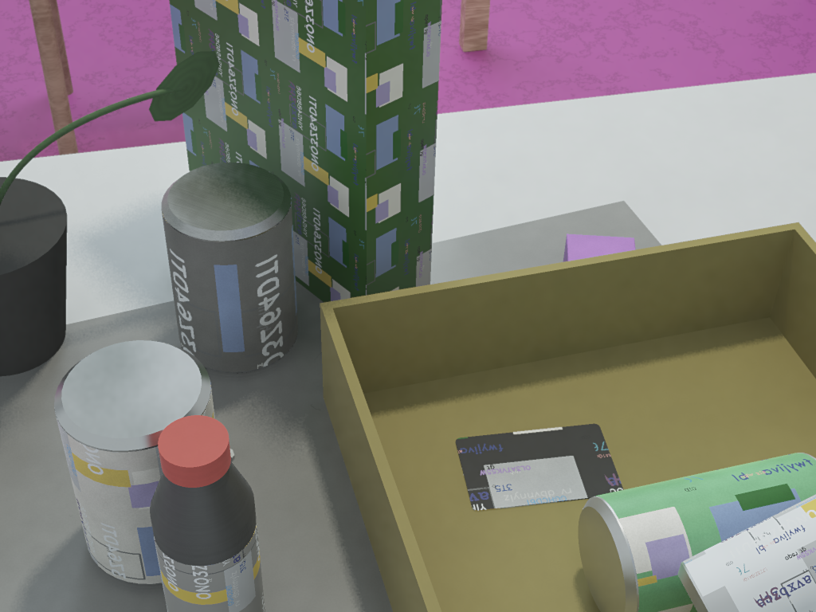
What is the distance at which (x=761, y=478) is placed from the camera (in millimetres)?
614

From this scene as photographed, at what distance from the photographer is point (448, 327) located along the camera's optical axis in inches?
28.64

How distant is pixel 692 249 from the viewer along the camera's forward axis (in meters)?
0.742

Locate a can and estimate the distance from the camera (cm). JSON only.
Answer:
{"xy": [232, 265], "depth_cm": 69.8}

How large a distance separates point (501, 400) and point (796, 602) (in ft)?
0.824

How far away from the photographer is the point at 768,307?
79.6cm

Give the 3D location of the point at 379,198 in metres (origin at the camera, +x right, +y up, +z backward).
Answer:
(-0.016, 0.063, -0.723)

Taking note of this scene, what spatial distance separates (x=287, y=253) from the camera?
0.723 metres

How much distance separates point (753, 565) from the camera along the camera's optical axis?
534 millimetres

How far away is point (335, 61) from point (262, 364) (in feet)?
0.630

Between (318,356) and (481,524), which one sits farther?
(318,356)

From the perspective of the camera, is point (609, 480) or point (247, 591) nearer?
point (247, 591)

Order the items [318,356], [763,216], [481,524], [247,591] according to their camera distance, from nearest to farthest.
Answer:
[247,591] < [481,524] < [318,356] < [763,216]

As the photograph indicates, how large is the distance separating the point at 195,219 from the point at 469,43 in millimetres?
1736

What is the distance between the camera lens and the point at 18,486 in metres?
0.689

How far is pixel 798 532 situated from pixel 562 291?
239 mm

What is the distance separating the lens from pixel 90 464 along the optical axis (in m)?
0.581

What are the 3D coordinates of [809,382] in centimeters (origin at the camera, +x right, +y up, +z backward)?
(24.5, -4.7, -75.9)
